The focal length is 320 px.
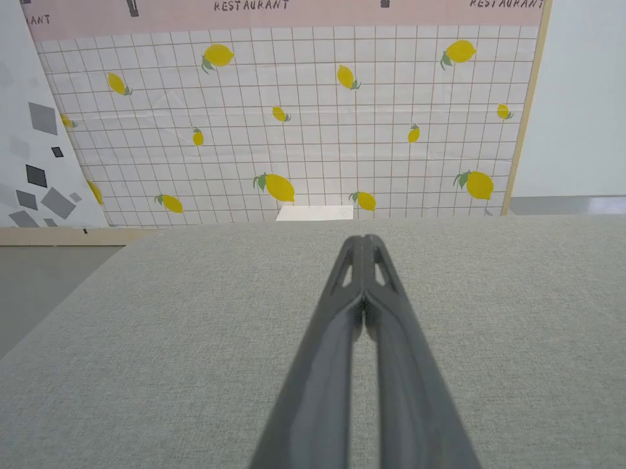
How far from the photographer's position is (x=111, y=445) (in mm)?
220

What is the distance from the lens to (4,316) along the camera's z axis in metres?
0.90

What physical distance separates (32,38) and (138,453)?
3.349 feet

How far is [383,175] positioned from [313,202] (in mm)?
221

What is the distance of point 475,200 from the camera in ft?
2.95

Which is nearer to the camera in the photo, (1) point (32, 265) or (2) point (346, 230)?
(2) point (346, 230)

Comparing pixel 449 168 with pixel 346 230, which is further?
pixel 449 168

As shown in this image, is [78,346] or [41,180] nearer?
[78,346]

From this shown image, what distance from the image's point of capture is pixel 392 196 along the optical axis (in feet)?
3.03

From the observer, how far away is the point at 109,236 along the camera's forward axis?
1.11 metres

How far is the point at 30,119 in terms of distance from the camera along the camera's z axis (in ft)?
2.97

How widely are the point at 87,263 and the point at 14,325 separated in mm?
256

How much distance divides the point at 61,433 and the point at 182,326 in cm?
10.5

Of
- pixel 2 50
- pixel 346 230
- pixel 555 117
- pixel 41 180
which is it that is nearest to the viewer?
pixel 346 230

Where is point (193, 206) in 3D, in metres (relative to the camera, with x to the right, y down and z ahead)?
(-0.361, -0.086, 1.021)

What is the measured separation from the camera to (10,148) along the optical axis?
3.145 ft

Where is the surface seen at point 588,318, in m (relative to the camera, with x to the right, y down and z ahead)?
(0.229, 0.071, 0.238)

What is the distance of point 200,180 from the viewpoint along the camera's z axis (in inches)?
38.10

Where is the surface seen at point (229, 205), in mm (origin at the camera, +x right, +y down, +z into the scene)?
(-252, -90, 1004)

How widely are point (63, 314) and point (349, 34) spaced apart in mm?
748

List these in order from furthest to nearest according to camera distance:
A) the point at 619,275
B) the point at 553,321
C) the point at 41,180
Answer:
the point at 41,180 → the point at 619,275 → the point at 553,321

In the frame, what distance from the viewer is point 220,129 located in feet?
2.89

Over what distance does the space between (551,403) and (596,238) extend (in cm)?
25.9
